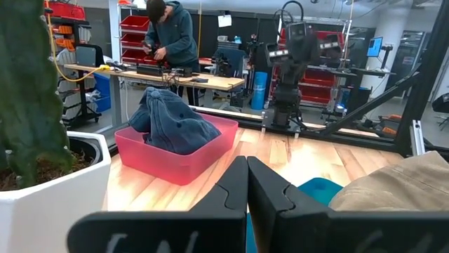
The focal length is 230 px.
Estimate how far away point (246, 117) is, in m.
0.854
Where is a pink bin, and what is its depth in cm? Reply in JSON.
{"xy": [168, 158], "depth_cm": 42.0}
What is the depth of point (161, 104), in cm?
44.0
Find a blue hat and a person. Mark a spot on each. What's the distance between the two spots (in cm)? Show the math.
Blue hat: pixel (172, 123), depth ≈ 43.3 cm
Person: pixel (172, 42), depth ≈ 256.1 cm
Difference across the image ≈ 108.9 cm
Depth difference = 256.1 − 43.3 = 212.8 cm
Distance = √(difference across the image² + depth difference²) = √(108.9² + 212.8²) = 239.0 cm
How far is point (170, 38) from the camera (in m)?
2.533
